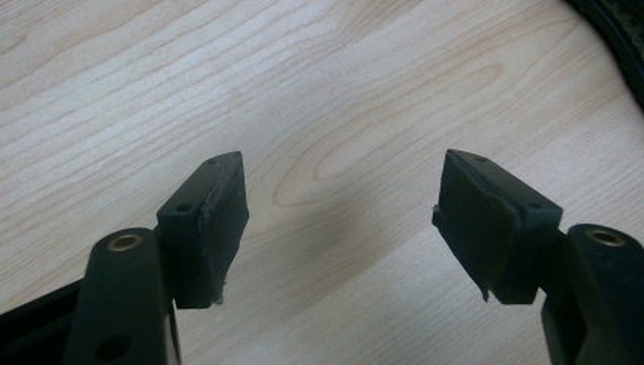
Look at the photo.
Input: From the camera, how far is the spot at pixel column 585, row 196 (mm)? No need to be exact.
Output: 154 millimeters
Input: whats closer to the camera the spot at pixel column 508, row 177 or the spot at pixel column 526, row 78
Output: the spot at pixel column 508, row 177
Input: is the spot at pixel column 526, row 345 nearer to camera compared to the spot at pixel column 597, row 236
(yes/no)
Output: no
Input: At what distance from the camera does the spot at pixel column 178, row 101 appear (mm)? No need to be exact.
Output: 152 millimeters
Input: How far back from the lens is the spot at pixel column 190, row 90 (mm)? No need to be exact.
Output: 153 millimeters
